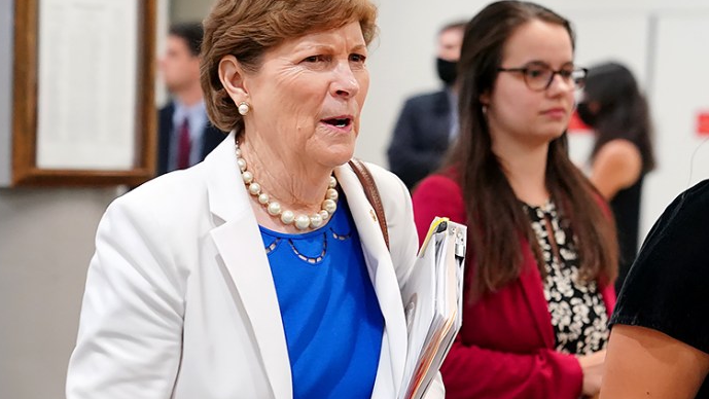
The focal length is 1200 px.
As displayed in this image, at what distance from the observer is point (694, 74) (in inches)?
283

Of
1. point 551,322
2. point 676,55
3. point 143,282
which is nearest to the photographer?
point 143,282

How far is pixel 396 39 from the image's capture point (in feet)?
26.6

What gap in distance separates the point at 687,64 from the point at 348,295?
5692 millimetres

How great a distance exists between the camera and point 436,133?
5.78 metres

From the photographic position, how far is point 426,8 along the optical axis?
26.3ft

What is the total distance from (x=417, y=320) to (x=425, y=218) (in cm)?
79

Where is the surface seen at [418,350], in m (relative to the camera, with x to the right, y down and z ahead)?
(0.10, 0.24, 1.87)

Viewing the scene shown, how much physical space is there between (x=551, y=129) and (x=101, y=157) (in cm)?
142

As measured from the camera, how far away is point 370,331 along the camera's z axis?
1991mm

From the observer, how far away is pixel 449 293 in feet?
6.08

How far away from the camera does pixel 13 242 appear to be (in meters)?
3.41

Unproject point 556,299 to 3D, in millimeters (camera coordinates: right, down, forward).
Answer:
(447, 222, 2665)

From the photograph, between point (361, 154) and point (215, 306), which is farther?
point (361, 154)

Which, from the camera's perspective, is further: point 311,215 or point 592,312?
point 592,312

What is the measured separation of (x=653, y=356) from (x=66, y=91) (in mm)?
2220

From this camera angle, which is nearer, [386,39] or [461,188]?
[461,188]

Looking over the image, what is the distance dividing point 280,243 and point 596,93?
3.92m

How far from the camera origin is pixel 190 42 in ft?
21.1

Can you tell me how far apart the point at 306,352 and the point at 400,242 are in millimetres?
350

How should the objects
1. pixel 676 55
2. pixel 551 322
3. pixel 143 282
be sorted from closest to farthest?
pixel 143 282 → pixel 551 322 → pixel 676 55

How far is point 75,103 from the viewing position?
345 cm

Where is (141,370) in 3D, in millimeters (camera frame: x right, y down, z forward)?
(-315, 253, 1760)
